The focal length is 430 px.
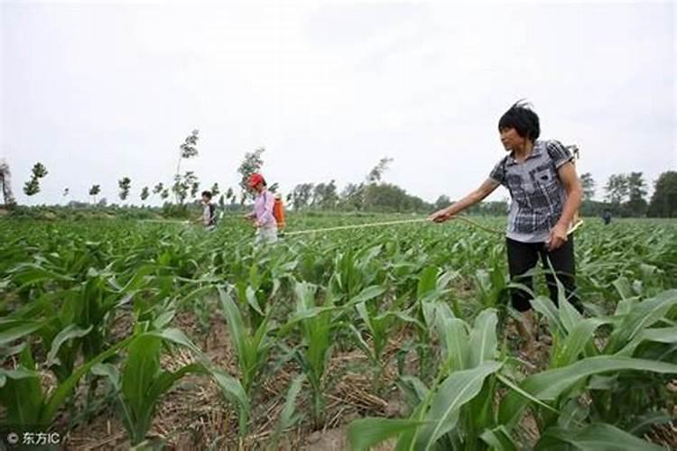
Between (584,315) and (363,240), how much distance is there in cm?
455

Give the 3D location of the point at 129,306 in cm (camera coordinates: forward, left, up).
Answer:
(275, 134, -52)

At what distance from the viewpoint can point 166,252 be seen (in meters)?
3.45

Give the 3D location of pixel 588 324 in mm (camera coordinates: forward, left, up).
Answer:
(1246, -726, -287)

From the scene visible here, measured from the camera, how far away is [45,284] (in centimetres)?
315

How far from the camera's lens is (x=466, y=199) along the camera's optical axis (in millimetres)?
3084

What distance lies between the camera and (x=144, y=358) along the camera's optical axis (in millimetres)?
1346

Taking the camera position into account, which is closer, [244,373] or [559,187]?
[244,373]

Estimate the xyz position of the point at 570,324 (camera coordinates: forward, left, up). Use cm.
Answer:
(145, -78, -33)

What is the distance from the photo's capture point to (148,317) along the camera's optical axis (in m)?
2.04

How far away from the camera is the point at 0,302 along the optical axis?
1967 millimetres

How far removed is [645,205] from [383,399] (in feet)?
277

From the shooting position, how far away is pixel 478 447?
107 cm

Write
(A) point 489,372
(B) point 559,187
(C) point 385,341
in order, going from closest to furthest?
1. (A) point 489,372
2. (C) point 385,341
3. (B) point 559,187

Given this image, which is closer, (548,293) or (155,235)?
(548,293)

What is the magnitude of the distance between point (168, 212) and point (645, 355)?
1239 inches

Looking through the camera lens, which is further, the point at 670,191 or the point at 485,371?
the point at 670,191

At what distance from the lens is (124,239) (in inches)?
257

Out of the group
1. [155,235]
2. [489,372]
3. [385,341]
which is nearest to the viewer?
[489,372]

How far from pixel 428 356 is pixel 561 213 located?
4.08ft

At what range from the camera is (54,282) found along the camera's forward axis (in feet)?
12.0

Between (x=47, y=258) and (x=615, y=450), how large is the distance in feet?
13.1

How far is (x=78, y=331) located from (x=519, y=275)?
231 centimetres
